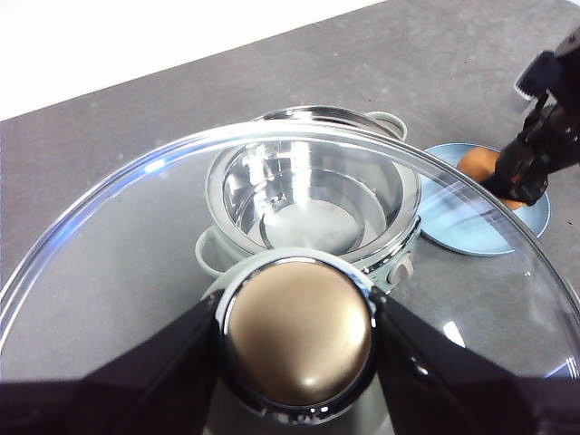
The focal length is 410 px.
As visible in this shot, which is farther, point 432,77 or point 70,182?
point 432,77

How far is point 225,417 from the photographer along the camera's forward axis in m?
0.109

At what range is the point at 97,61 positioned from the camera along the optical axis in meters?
0.745

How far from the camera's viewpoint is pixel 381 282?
0.429m

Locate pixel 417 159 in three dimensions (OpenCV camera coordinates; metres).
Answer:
(0.053, -0.026, 0.181)

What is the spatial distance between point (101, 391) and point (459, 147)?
651mm

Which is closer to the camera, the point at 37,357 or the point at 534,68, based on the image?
the point at 534,68

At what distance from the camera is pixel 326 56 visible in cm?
82.7

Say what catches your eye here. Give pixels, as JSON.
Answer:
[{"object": "plate", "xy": [454, 207]}, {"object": "glass lid", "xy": [136, 236]}]

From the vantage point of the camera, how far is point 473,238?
546 mm

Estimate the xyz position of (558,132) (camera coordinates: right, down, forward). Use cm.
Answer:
(26.5, -8.7, 41.9)

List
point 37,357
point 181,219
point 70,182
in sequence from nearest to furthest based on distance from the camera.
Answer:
point 37,357 < point 181,219 < point 70,182

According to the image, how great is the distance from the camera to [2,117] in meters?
0.734

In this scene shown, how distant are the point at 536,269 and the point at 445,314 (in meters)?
0.354

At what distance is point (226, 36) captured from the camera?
2.748 feet

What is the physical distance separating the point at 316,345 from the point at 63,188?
2.150 feet

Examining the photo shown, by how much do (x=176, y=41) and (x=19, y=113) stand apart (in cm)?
31.2

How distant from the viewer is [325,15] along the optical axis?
36.28 inches
